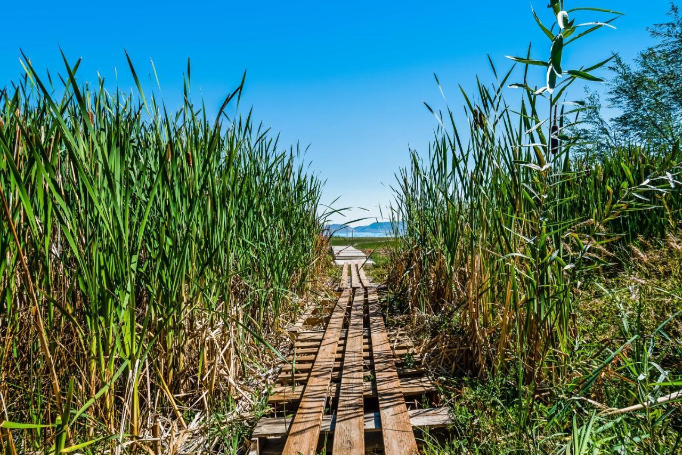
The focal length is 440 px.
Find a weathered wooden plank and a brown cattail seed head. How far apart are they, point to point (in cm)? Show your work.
Weathered wooden plank: at (367, 418), depth ~ 222.6 cm
Brown cattail seed head: at (554, 136), depth ~ 174.6 cm
Gap across the image ~ 151.6 cm
Depth gap = 222.6 - 174.6 = 48.0 cm
Straight-line distance = sqrt(gap across the image**2 + depth gap**2) = sqrt(151.6**2 + 48.0**2) = 159.0 cm
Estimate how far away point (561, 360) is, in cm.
202.3
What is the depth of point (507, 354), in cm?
237.0
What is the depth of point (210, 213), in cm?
228.3
